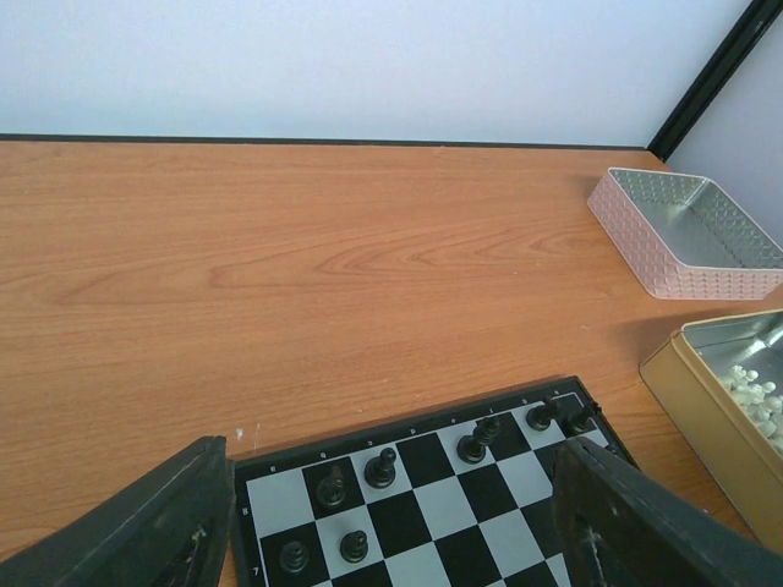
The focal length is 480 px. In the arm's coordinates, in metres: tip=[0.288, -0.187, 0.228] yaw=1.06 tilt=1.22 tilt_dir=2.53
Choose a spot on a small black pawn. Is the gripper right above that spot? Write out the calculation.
Small black pawn: pixel (355, 547)
Spot straight below the gripper: below the picture
Offset right in the picture ≈ 0.026 m
Offset up in the picture ≈ 0.042 m
Picture right, in the arm's axes = (cos(yaw), sin(yaw)) = (cos(1.06), sin(1.06)) = (0.489, 0.872)
Picture up, in the arm's axes = (-sin(yaw), cos(yaw)) = (-0.872, 0.489)
Move = offset right × picture right + offset up × picture up = 0.026 × (0.489, 0.872) + 0.042 × (-0.872, 0.489) = (-0.024, 0.043) m
Target = tip + move = (0.288, -0.187) + (-0.024, 0.043) = (0.264, -0.144) m
Length of the move = √((-0.024)² + 0.043²) = 0.049 m
Lined up (within 0.02 m)? 0.049 ≥ 0.02, so no
